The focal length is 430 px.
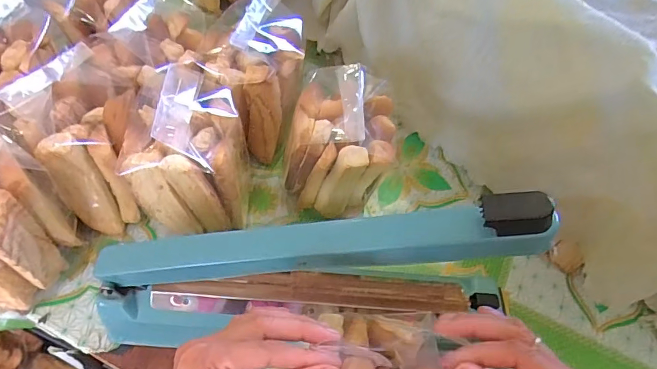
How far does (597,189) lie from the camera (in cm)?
41.8

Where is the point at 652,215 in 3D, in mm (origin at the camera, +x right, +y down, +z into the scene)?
(293, 28, 385)

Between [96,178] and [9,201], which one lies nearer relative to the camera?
[9,201]

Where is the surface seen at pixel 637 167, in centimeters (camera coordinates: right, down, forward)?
(27.3, -1.5, 37.6)

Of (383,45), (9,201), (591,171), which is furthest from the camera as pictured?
(383,45)

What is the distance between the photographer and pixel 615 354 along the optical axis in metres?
0.477

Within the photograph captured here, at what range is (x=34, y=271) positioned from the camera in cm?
42.0

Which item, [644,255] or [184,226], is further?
[184,226]

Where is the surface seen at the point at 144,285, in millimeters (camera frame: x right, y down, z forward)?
(-167, 91, 385)

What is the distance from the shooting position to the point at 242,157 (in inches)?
19.06

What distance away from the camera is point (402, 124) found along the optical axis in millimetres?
620

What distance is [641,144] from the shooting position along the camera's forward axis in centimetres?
36.8

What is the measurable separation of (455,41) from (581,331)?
1.206 feet

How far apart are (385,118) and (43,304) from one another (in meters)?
0.423

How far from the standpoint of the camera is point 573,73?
40.9cm

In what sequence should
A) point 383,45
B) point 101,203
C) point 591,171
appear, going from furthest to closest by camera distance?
point 383,45, point 101,203, point 591,171

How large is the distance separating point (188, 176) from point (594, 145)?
0.392 metres

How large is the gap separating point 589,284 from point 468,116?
0.756 ft

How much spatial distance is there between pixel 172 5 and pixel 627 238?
0.554 meters

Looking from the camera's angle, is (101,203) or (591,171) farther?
(101,203)

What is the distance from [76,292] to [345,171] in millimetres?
325

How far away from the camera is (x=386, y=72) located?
583 millimetres

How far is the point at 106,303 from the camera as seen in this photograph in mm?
398
